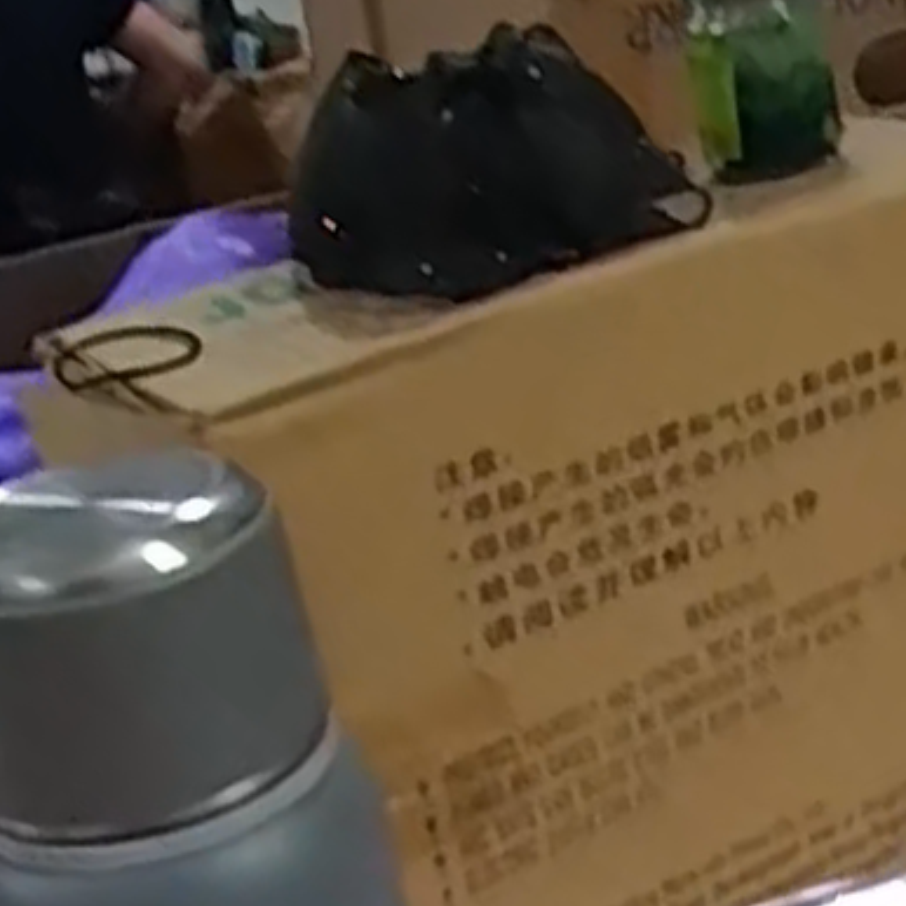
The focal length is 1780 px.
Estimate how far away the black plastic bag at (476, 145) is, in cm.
48.4
